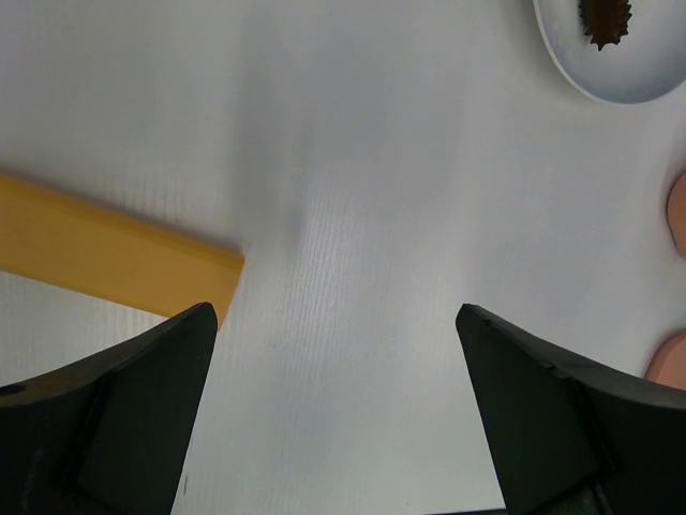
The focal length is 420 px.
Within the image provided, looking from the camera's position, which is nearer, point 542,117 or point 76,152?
point 76,152

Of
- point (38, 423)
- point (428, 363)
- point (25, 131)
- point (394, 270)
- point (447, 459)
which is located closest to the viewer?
point (38, 423)

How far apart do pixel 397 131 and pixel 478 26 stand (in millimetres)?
96

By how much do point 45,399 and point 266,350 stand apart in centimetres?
23.8

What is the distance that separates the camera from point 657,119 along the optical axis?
0.35 metres

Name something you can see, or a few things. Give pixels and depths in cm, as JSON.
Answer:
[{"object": "yellow block", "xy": [107, 252], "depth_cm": 24.4}]

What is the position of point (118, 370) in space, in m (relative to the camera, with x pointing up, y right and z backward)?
(-0.023, -0.048, -0.087)

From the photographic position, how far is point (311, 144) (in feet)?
0.93

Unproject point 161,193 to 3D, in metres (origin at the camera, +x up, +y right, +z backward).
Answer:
(0.043, -0.116, -0.264)

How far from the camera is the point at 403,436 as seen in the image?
34.6cm

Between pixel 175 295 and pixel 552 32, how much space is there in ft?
1.04

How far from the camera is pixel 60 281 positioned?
24.1cm

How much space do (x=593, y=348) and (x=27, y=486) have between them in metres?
0.42

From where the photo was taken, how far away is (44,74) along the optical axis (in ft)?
0.78

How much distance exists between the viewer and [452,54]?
0.30 metres

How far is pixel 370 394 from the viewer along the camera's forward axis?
0.33m

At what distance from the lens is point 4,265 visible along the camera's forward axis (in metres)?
0.23

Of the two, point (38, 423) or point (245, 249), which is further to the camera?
point (245, 249)
